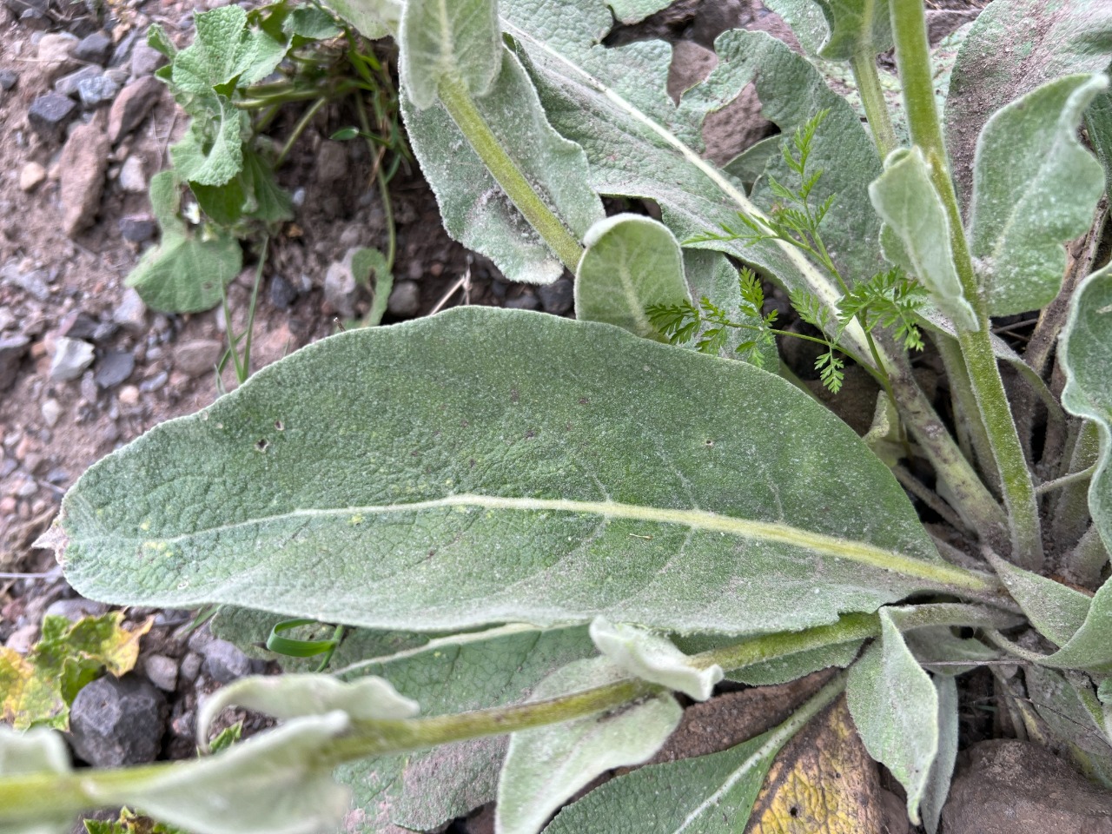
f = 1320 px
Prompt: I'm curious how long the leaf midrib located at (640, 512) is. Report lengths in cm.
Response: 26.8

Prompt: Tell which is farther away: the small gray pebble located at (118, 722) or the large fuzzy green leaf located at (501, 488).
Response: small gray pebble

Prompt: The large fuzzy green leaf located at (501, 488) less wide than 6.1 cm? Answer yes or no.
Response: no

